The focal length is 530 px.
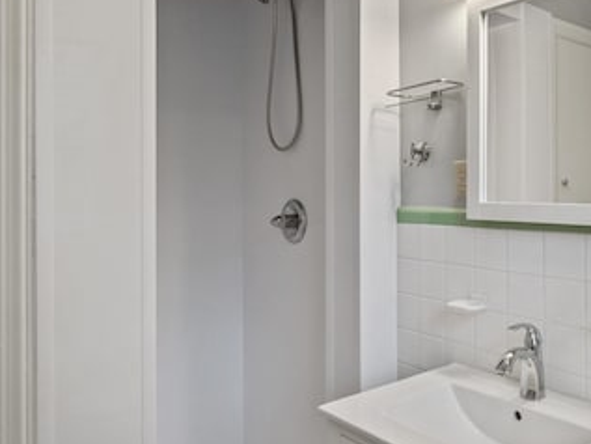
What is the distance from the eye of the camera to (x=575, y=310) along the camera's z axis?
1.22 metres

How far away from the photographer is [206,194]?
2.51m

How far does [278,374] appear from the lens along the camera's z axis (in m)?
2.36

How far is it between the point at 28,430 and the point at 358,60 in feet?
4.19

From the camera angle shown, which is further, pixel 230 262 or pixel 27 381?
pixel 230 262

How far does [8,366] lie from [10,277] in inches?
7.2

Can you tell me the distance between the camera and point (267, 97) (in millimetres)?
2320

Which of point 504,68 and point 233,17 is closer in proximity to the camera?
point 504,68

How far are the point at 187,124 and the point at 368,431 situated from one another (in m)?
1.66

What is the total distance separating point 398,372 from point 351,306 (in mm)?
281

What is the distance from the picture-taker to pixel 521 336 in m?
1.37

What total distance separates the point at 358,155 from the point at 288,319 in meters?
0.87

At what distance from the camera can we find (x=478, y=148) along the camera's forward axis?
4.67 feet

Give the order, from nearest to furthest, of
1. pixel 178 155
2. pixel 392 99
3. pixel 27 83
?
pixel 27 83 < pixel 392 99 < pixel 178 155

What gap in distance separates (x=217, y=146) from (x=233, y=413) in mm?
1241

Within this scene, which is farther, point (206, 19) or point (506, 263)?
point (206, 19)

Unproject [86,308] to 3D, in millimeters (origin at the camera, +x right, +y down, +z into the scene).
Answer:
(-440, 186, 1288)

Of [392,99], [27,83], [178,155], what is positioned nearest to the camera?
[27,83]

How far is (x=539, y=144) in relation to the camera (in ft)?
4.21

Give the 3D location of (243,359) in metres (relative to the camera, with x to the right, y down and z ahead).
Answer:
(-0.22, 0.64, 2.64)

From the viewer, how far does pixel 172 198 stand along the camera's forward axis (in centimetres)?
243

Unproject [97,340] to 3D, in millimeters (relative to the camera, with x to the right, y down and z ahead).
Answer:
(-422, 259, 1304)

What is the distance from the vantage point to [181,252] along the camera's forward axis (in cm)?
247
